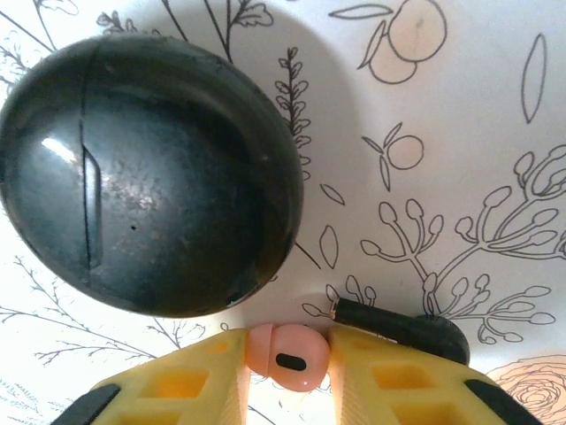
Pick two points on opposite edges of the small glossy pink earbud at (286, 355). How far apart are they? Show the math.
Real size ~ 1.6 cm
Opposite edges: (281, 385), (293, 324)
Apparent size = sqrt((293 - 281)**2 + (385 - 324)**2) = 62 px
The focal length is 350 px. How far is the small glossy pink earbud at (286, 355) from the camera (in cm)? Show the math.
Depth = focal length * real size / apparent size = 350 * 1.6 / 62 = 9.0 cm
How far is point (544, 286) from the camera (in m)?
0.079
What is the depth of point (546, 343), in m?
0.088
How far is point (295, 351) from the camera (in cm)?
8.4
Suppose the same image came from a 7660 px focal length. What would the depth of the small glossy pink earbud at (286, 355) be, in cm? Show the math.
Depth = focal length * real size / apparent size = 7660 * 1.6 / 62 = 197.7 cm
